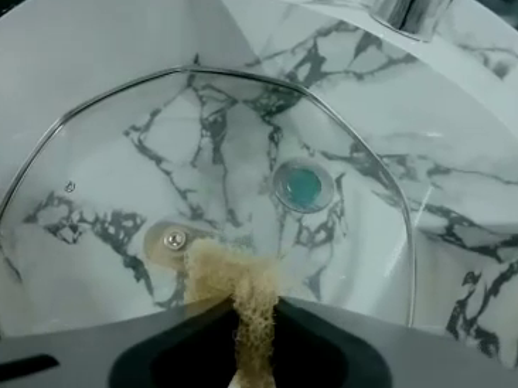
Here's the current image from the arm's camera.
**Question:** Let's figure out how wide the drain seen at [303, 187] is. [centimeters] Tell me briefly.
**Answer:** Width-wise, the drain seen at [303, 187] comes in at 5.8cm.

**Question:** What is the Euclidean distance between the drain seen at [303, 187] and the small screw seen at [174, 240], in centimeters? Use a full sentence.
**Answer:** Taking depth into account, the drain seen at [303, 187] and the small screw seen at [174, 240] are 12.2cm apart.

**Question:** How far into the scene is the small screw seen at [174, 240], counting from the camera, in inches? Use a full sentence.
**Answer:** The small screw seen at [174, 240] is at a depth of 5.3in.

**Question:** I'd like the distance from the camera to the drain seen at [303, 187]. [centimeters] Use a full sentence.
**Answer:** From where the picture was taken, the drain seen at [303, 187] is about 19.8cm away.

